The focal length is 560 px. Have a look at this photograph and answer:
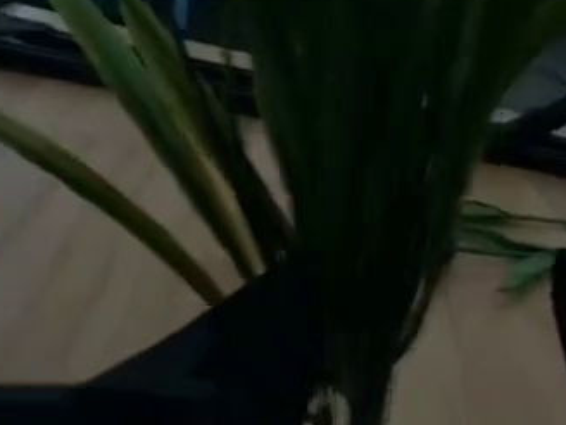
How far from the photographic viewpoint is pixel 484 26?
0.09m

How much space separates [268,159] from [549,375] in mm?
276

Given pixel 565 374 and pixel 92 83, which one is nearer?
pixel 565 374

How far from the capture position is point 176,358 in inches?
2.67

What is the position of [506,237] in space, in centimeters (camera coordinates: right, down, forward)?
(18.1, 2.1, 43.2)

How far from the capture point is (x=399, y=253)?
10.5 centimetres

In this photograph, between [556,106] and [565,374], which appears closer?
[565,374]

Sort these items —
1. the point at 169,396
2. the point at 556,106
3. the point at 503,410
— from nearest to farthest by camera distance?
the point at 169,396 < the point at 503,410 < the point at 556,106

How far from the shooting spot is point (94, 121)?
1.589ft

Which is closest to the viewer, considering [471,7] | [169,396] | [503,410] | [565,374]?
[169,396]

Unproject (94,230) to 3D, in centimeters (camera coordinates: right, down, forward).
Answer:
(-11.1, 1.0, 36.5)

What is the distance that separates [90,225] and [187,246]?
59mm

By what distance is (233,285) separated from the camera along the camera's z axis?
34.0cm

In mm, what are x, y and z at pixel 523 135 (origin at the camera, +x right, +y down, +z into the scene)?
(253, -81, 552)

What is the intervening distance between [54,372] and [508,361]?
23.5cm

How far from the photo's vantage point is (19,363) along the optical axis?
0.909ft

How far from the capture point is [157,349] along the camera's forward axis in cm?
7.1

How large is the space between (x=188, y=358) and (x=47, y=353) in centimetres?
24.0

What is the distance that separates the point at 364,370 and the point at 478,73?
6.5 centimetres

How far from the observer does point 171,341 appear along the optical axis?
0.07 meters

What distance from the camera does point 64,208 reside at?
379 millimetres

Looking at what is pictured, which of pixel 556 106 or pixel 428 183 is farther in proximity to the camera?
pixel 556 106

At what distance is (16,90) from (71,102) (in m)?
0.04
